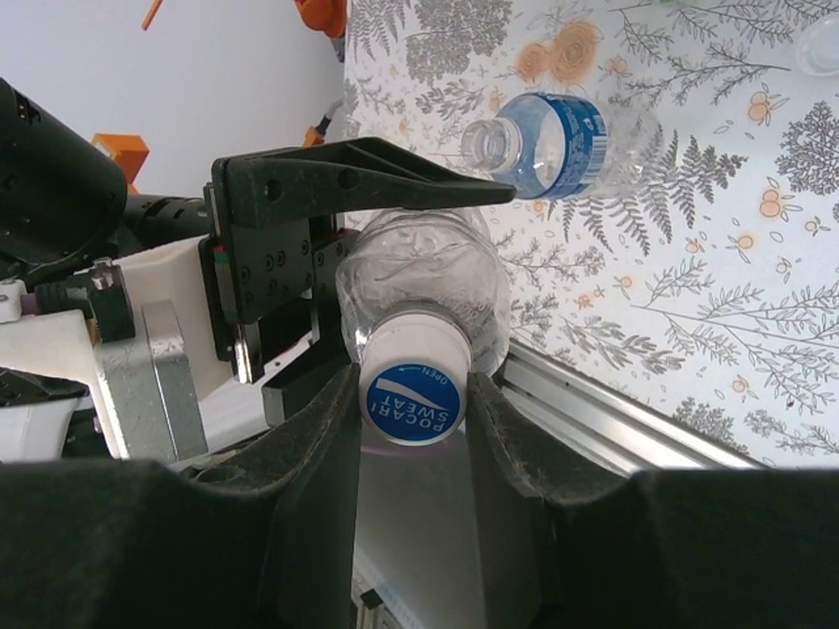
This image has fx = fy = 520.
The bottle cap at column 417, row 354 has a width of 27 millimeters.
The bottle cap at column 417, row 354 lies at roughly 131 millimeters from the camera.
